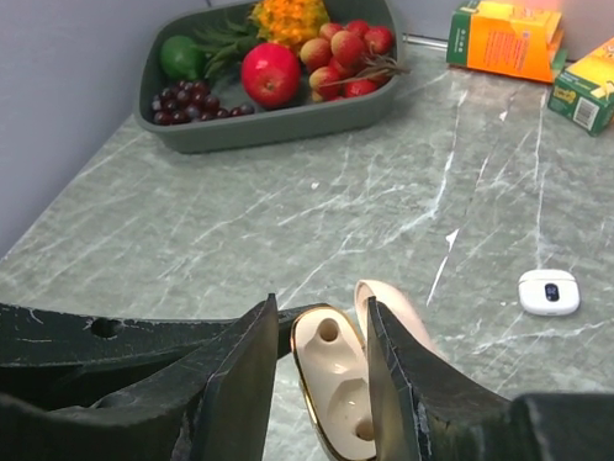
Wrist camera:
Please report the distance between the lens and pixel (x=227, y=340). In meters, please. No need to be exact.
Roughly 0.11m from the viewpoint.

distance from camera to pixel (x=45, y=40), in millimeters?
About 639mm.

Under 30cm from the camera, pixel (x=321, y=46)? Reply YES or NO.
NO

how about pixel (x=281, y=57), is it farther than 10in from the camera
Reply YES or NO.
YES

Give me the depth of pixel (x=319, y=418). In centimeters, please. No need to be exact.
15cm, roughly.

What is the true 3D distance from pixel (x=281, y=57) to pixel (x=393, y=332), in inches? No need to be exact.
Somewhere around 23in.

